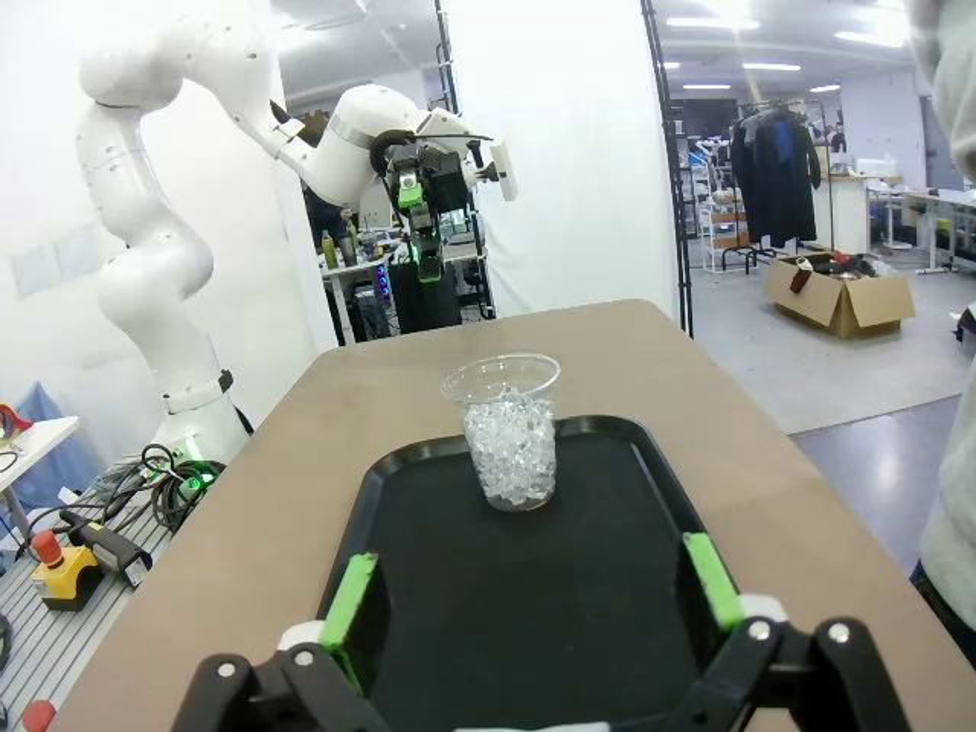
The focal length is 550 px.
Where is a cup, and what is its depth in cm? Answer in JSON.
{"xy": [510, 430], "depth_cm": 39.6}
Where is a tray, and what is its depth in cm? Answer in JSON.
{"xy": [537, 618], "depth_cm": 32.2}
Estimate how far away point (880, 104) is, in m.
5.114
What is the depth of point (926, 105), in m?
4.883
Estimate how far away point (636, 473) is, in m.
0.450
